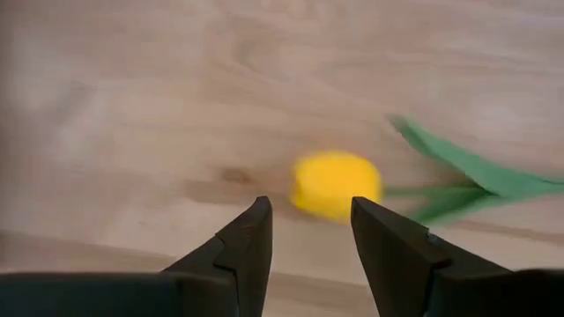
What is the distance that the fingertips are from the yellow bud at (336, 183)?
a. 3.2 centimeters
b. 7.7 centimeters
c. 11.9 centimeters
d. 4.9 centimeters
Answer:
a. 3.2 centimeters
